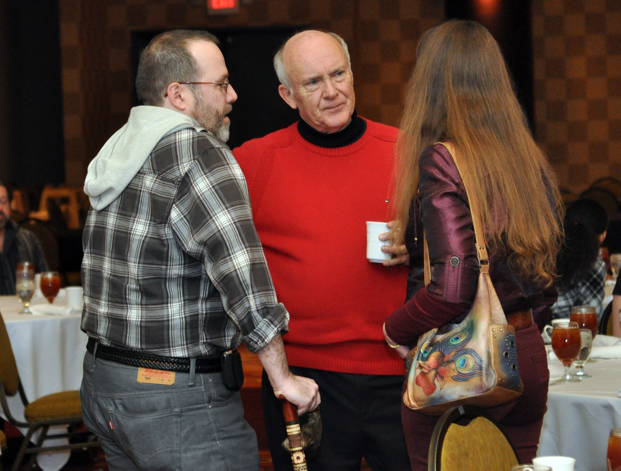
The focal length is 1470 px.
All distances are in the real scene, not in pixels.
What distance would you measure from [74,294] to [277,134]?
135 inches

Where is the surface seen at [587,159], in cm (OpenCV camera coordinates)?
(399, -110, 2120)

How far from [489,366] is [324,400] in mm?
1130

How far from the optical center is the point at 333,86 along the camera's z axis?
4012 mm

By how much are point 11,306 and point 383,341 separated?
15.3 ft

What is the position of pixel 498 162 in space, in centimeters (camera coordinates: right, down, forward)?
(38, -15, 296)

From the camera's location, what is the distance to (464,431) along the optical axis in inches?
103

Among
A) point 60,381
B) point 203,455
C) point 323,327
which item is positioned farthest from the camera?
point 60,381

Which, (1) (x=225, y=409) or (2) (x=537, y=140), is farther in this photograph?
(2) (x=537, y=140)

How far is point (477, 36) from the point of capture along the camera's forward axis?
10.2 feet

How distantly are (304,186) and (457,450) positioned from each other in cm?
152

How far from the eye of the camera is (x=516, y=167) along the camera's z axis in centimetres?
300

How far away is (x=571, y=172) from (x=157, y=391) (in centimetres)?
1878

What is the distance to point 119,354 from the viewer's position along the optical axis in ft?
10.2

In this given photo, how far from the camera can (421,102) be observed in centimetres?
317

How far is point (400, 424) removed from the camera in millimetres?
3807

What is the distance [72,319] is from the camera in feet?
23.6

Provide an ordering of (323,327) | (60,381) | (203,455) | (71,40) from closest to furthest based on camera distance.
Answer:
(203,455) → (323,327) → (60,381) → (71,40)

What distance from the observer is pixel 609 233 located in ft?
44.6

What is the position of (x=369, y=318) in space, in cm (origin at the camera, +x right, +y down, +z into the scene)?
(15, 22, 383)

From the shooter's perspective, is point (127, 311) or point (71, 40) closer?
point (127, 311)

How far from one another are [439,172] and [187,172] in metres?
0.52
